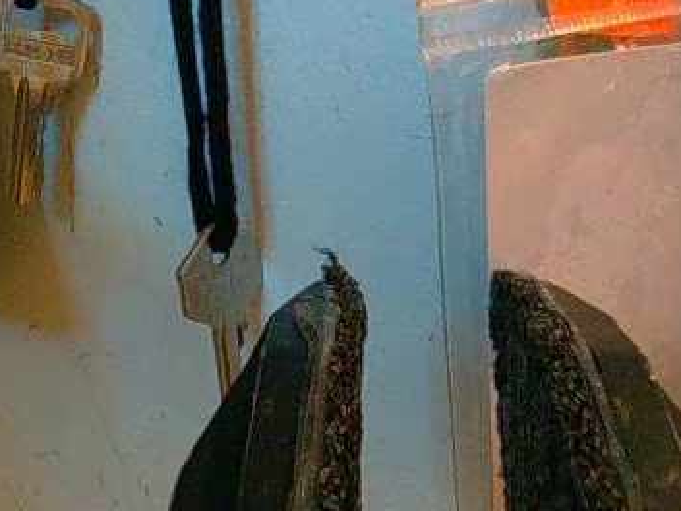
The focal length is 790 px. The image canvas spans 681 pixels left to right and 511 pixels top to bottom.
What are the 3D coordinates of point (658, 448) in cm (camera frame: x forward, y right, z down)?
(7.5, 3.0, 1.8)

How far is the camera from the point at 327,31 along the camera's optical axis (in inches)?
5.43

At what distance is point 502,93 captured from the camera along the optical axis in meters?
0.114

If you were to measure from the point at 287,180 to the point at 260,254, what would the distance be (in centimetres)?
1.8

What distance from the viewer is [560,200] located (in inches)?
4.69

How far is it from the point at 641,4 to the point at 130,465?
0.552ft

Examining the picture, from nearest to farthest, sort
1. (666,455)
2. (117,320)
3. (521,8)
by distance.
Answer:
(666,455)
(521,8)
(117,320)

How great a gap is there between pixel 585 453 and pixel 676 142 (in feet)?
0.189

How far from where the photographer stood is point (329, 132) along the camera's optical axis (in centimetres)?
14.5

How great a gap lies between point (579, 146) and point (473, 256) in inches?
0.95

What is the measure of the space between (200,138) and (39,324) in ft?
0.266

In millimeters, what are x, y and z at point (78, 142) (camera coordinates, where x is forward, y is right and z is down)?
(175, -58, -25)

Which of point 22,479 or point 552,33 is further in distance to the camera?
point 22,479

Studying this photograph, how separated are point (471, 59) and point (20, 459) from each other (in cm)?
18.5

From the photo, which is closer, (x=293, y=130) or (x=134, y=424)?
(x=293, y=130)

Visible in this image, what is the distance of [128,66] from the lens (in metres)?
0.160

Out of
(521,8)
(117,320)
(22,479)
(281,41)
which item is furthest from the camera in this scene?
(22,479)

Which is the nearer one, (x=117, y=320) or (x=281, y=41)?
(x=281, y=41)

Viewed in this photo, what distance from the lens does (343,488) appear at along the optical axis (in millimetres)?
77

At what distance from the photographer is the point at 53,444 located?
0.223m

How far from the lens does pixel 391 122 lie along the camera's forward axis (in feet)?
0.457

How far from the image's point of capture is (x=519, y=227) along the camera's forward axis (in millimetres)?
121

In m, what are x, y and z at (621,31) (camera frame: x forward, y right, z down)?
(0.108, 0.040, -0.032)
